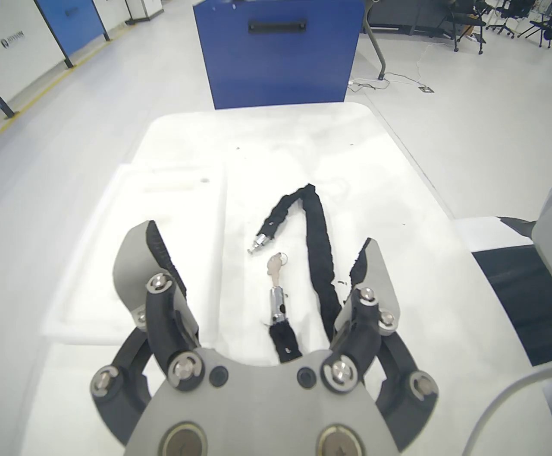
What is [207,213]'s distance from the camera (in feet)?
1.034

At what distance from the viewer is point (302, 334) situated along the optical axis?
242 mm

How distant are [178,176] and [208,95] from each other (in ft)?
6.703

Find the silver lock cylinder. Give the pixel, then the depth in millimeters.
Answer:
[277,305], 254 millimeters

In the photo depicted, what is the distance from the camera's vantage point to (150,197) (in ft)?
1.137

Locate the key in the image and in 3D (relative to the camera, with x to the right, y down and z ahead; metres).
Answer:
[274,264], at (0.016, 0.046, 0.295)

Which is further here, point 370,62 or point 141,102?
point 370,62

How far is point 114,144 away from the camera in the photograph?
157.2cm

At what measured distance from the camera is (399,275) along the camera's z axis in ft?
0.913

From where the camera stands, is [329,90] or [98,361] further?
[329,90]

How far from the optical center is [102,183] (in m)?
1.327

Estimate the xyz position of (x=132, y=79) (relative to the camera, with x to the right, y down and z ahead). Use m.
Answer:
(-1.557, -1.804, 2.320)

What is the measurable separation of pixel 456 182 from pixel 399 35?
3.432 meters

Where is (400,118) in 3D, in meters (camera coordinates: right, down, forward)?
(1.134, -0.939, 1.648)

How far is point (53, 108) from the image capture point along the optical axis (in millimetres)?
2079

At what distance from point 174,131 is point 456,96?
106.87 inches

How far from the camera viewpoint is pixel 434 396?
0.062m

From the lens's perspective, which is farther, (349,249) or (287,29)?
(287,29)

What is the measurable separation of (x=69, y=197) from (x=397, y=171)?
5.775ft
